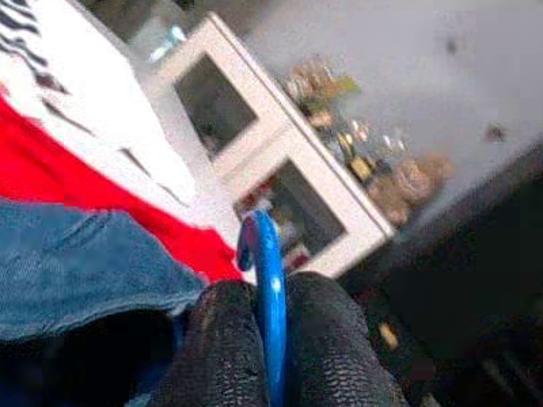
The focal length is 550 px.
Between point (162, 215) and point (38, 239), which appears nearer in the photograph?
point (38, 239)

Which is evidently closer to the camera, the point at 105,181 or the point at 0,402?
the point at 0,402

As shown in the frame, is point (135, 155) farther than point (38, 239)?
Yes

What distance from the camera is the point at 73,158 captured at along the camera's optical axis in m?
0.545

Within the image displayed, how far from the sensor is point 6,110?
49.6 cm

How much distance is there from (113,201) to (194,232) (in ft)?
0.352

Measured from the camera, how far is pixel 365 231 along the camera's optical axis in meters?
1.309

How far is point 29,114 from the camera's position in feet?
1.707

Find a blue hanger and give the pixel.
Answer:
(264, 270)

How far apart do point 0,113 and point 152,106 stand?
1.855ft

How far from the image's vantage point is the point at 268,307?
0.077m

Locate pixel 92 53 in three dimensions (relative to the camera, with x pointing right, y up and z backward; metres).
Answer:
(-0.280, 0.234, -0.848)

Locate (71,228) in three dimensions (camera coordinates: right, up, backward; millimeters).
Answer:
(-81, -10, -215)

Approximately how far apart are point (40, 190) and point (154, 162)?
33.9cm

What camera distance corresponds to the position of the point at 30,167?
47.4 cm

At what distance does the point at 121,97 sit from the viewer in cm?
82.1

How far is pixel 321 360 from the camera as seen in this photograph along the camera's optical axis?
6.9 cm
